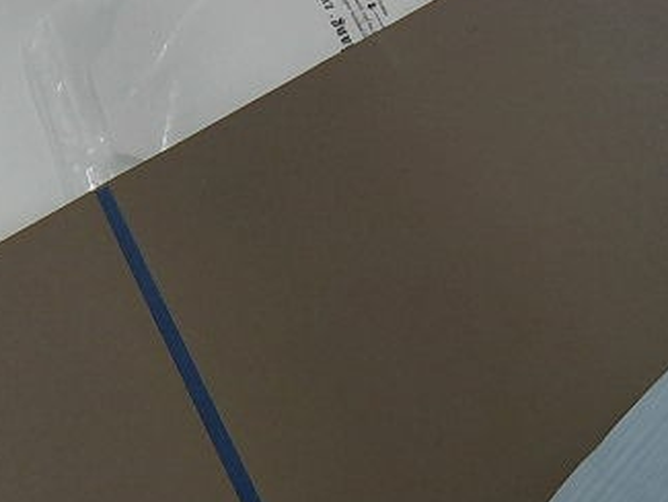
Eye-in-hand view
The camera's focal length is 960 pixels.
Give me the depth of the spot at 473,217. 57.3 cm.
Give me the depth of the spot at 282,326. 56.6 cm.
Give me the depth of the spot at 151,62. 84.7 cm.
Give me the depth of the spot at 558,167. 57.5 cm.
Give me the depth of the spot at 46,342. 60.1 cm.
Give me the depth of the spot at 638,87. 59.0 cm.
